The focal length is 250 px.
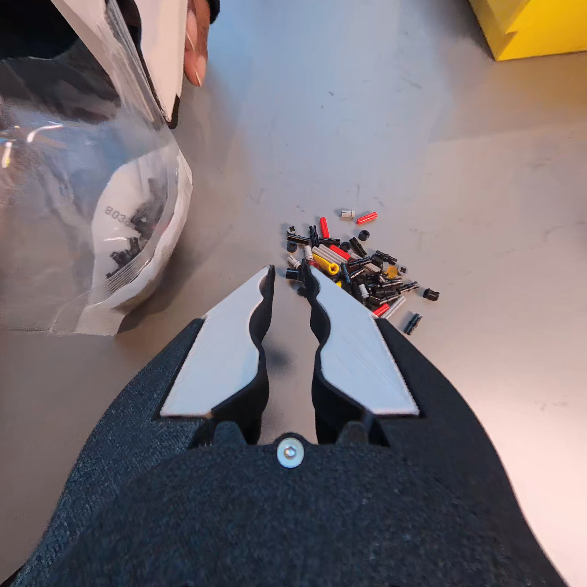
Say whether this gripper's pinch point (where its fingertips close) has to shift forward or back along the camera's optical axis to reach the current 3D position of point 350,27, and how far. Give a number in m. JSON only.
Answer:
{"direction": "forward", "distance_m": 0.078}

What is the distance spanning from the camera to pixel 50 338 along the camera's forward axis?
161 mm

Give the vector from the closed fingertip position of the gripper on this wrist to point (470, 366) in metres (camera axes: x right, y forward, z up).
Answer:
(0.121, 0.016, -0.064)

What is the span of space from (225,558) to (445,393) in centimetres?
6.2

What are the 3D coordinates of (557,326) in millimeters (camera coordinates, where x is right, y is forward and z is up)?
(190, 177, -23)

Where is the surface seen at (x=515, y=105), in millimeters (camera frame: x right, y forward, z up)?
(197, 219, 166)

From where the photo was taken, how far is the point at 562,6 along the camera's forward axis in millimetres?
188

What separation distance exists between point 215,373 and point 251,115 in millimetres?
217

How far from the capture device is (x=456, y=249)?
7.37 inches

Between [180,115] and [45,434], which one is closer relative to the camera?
[45,434]

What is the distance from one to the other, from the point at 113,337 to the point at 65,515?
140mm

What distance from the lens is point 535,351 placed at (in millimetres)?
173

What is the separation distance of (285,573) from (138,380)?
0.06m

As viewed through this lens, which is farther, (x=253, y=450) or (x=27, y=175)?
(x=27, y=175)

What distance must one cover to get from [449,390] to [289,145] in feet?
0.67

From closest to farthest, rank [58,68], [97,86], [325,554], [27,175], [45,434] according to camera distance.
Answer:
[325,554]
[27,175]
[97,86]
[45,434]
[58,68]

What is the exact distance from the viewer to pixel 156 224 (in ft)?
0.46

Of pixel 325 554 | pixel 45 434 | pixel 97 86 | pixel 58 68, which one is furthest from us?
pixel 58 68

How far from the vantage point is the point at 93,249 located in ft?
0.38

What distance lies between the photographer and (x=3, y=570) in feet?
0.44

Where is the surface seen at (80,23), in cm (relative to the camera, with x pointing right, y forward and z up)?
(-9.4, 10.9, 11.9)

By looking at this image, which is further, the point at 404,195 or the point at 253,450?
the point at 404,195

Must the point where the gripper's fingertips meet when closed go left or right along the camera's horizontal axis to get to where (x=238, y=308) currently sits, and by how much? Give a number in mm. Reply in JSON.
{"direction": "left", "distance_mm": 22}

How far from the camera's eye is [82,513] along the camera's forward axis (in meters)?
0.05

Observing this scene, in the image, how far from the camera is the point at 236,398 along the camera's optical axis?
6.6 centimetres

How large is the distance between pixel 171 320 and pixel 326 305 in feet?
0.39

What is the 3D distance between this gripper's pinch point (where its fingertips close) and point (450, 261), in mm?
122
